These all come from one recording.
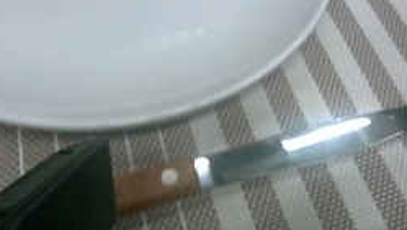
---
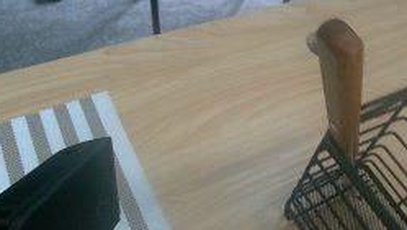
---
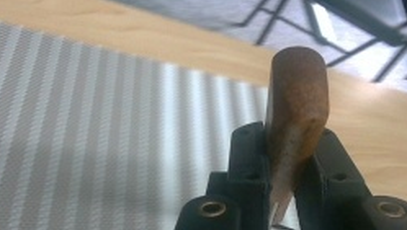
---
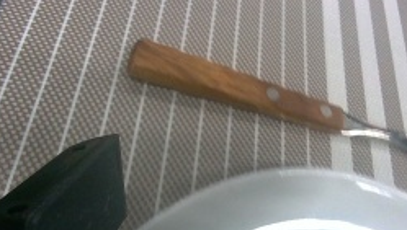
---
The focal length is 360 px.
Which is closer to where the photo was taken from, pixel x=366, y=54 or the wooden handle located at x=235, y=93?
The wooden handle located at x=235, y=93.
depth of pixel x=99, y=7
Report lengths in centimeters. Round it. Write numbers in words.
Eighteen centimetres.
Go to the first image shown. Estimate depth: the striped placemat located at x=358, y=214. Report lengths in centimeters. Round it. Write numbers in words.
Twelve centimetres.
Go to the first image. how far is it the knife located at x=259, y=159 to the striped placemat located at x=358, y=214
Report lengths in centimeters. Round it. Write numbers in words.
Four centimetres.
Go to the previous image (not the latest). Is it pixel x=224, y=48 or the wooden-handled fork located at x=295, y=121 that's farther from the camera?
Pixel x=224, y=48.
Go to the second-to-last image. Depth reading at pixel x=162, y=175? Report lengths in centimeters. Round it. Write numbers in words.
Twenty-four centimetres.
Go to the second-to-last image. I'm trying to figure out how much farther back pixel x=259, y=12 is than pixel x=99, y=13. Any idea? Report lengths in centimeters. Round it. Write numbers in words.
One hundred thirty-one centimetres.
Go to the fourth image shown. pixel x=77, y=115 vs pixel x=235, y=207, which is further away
Pixel x=77, y=115.
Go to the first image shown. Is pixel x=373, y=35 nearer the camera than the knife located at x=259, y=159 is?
No.
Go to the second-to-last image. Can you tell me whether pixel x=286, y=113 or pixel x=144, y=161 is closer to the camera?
Pixel x=286, y=113.
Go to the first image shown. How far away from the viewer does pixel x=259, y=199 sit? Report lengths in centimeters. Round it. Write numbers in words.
Twelve centimetres.
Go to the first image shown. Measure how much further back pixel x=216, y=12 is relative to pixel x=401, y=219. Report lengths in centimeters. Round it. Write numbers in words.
Five centimetres.
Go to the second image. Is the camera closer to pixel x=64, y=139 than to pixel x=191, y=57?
Yes.
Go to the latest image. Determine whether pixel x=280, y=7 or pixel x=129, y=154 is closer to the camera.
Pixel x=129, y=154.
